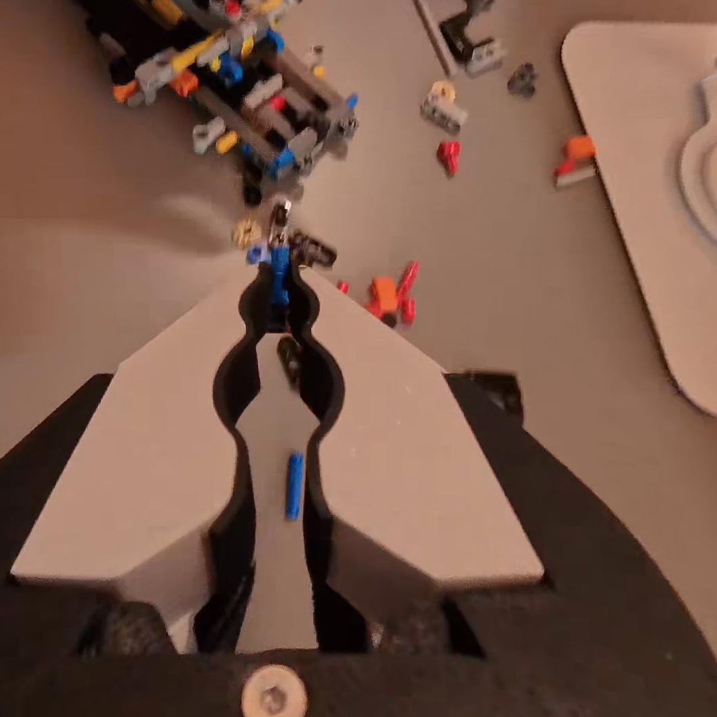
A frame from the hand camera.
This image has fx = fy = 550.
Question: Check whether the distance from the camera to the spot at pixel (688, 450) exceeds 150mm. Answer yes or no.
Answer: Yes.

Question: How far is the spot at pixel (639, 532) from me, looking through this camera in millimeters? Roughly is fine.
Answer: 261mm.

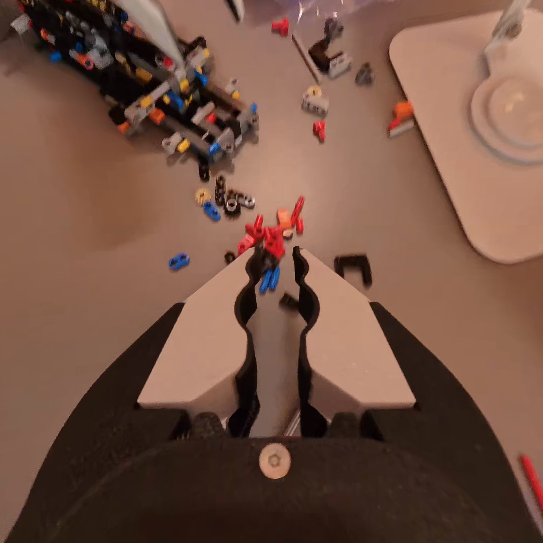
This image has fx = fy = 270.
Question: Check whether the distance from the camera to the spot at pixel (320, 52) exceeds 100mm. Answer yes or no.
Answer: Yes.

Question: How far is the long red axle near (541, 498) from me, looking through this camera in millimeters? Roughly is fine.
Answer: 163mm.

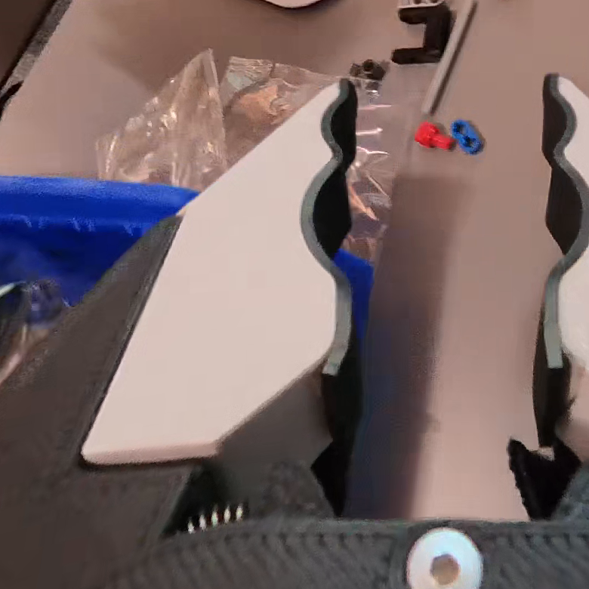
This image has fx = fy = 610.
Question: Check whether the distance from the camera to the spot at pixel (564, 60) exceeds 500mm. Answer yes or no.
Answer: No.

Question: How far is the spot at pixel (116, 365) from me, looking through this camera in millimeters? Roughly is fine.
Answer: 81mm.

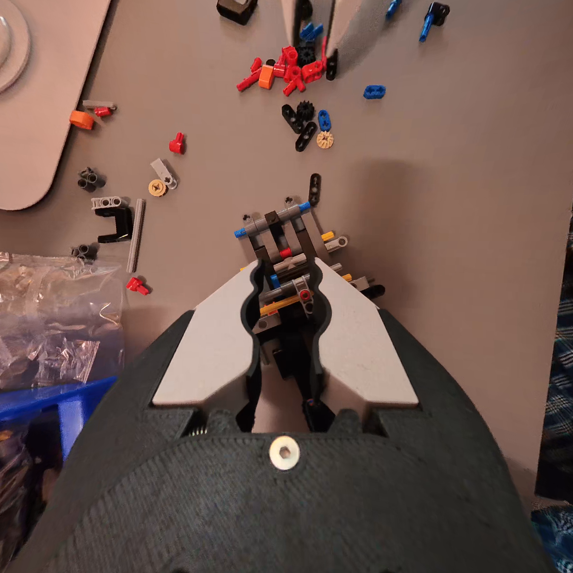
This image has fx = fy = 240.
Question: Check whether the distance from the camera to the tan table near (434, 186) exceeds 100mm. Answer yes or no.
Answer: Yes.

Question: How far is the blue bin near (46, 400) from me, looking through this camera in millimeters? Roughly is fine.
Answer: 113mm.

